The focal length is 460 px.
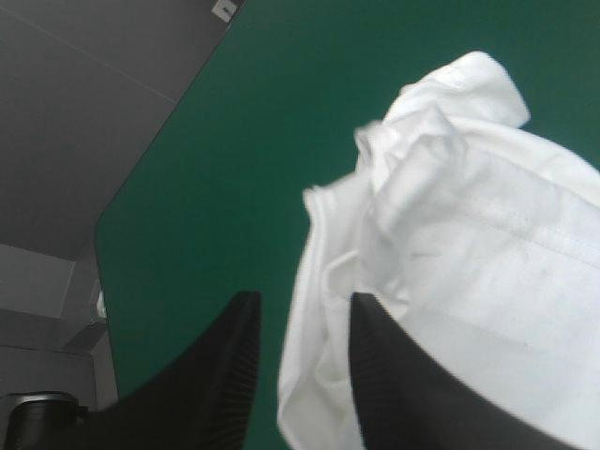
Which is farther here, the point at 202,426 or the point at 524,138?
the point at 524,138

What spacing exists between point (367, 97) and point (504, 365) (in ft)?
0.75

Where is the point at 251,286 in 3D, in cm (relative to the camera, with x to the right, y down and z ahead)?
(-4.1, 7.2, 40.2)

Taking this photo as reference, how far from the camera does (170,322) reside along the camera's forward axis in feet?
1.54

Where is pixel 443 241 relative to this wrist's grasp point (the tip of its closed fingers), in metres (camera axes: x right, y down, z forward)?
(0.077, -0.012, 0.127)

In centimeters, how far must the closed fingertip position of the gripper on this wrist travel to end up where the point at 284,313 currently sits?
24.7

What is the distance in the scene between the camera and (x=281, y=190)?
41.7 centimetres

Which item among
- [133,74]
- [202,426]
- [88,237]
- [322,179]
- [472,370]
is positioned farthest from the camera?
[88,237]

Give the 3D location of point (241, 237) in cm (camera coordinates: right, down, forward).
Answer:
(-5.4, 3.2, 43.5)

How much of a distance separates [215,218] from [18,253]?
1.33m

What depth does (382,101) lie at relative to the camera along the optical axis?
36.7cm

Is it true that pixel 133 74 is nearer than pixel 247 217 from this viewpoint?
No

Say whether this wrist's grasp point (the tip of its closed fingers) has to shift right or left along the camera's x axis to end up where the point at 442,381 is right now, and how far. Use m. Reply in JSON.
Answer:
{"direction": "right", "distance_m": 0.023}

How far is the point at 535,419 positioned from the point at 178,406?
0.21 meters

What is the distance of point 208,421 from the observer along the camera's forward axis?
65 millimetres

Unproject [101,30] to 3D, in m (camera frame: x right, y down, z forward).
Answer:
(-0.446, -0.392, 1.058)

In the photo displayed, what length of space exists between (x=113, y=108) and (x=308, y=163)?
96.5 cm

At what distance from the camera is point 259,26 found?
0.54 meters

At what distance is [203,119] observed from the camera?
0.56m

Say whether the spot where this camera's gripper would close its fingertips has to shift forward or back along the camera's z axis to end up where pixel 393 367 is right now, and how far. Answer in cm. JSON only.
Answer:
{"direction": "back", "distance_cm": 3.9}

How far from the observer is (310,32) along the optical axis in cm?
46.8

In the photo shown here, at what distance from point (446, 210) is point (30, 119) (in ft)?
3.98

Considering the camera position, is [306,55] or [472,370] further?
[306,55]

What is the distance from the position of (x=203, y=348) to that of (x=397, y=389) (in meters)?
0.04

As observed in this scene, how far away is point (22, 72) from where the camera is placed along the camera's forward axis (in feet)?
3.56

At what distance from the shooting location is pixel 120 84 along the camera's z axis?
3.823 ft

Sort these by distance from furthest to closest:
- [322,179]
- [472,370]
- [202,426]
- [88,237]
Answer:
[88,237] → [322,179] → [472,370] → [202,426]
